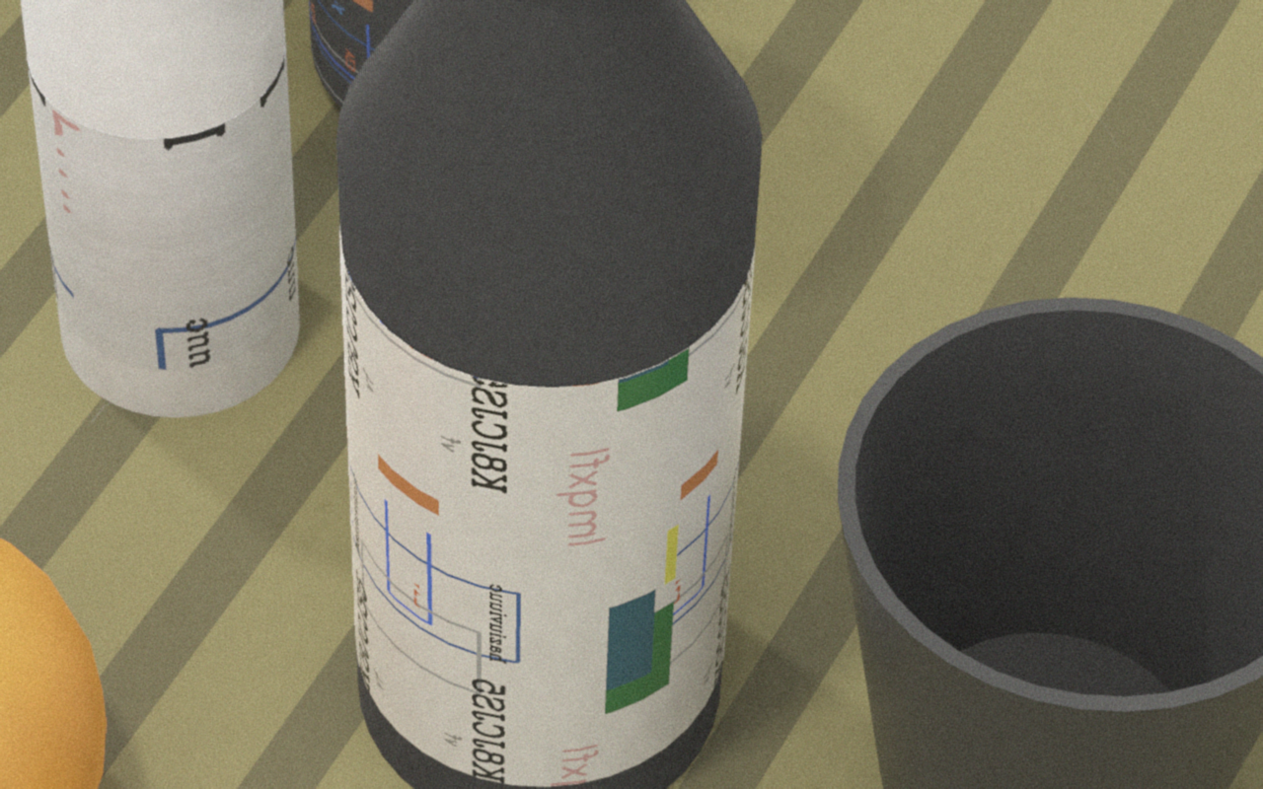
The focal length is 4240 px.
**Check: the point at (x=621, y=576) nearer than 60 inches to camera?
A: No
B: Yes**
B

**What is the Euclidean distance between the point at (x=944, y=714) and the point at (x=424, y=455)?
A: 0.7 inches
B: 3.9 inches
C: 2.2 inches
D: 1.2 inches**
B

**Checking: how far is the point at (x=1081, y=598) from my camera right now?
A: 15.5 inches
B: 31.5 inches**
B

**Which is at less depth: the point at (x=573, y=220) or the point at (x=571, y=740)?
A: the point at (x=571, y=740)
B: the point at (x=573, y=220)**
B

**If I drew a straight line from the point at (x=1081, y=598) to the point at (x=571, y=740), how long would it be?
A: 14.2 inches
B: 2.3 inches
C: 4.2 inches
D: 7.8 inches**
C

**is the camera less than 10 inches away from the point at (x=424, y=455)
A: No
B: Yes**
A

